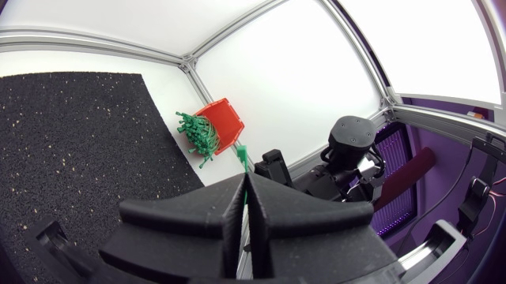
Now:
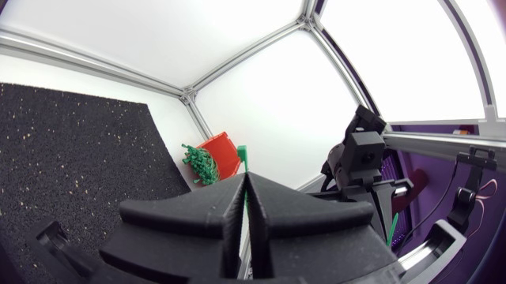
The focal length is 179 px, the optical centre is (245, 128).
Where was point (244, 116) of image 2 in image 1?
[247, 82]
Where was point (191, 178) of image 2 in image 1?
[187, 147]
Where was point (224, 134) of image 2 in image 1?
[224, 100]
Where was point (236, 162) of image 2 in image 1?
[237, 130]
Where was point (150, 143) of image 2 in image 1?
[143, 114]
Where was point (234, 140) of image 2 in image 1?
[235, 107]
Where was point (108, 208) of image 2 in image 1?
[96, 184]
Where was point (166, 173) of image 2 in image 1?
[160, 144]
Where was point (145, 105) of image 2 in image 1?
[139, 75]
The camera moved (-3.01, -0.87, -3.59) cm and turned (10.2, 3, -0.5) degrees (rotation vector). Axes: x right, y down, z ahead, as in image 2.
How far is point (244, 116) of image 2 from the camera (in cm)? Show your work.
Same point in image 1: (247, 82)
Lens distortion: small
Without the rotation = (247, 82) rotated by (-10.2, -3, 0.5) degrees = (238, 115)
Disparity in x = 238 - 244 = -6 px, too small to triangulate
Depth ~ 86.2 cm
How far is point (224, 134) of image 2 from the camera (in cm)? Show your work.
Same point in image 1: (224, 100)
Lens distortion: small
Without the rotation = (224, 100) rotated by (-10.2, -3, 0.5) degrees = (215, 132)
Disparity in x = 215 - 224 = -9 px, too small to triangulate
Depth ~ 75.6 cm
